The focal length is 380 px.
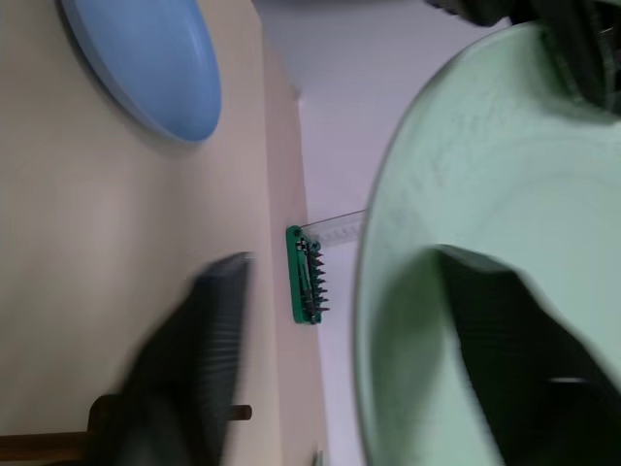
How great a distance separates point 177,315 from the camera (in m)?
0.074

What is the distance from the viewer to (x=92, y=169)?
0.244m

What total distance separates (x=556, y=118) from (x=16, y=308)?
249mm

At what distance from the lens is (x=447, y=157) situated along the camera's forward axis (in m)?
0.108

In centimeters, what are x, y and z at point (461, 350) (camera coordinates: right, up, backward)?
(3.4, -2.6, -8.2)

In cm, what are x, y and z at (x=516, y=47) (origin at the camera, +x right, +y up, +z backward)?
(6.5, 5.7, -11.6)

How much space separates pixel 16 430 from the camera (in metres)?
0.176

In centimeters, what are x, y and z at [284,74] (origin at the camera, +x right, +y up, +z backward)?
(-4.1, 31.7, -76.3)

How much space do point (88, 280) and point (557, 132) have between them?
9.76 inches

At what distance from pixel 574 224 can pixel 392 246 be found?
0.283 ft

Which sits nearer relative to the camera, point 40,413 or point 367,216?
point 367,216

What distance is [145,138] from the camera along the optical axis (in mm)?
300

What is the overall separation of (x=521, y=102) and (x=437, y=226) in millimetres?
55

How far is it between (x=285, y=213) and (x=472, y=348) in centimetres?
54.4

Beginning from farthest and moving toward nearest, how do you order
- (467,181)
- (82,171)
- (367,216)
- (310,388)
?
(310,388) > (82,171) > (467,181) > (367,216)

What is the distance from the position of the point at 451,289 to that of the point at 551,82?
89mm

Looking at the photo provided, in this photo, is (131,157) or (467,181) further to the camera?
(131,157)

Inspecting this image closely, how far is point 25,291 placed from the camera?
0.191 metres

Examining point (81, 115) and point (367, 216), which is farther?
point (81, 115)

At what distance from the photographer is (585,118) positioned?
142 millimetres

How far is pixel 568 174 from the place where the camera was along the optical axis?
0.442 feet

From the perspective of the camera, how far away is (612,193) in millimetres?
140

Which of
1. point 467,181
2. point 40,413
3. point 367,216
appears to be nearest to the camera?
point 367,216
